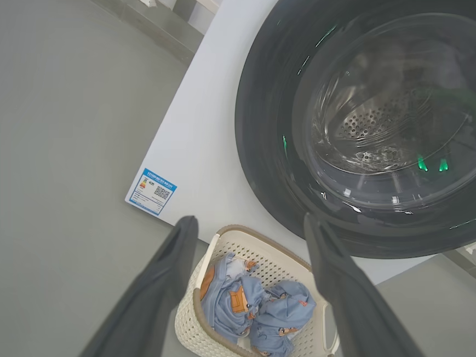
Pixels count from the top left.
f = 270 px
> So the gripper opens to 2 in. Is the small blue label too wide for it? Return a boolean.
true
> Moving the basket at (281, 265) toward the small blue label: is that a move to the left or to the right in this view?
left
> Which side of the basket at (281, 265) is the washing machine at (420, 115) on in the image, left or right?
right
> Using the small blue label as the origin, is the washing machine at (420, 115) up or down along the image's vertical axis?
up
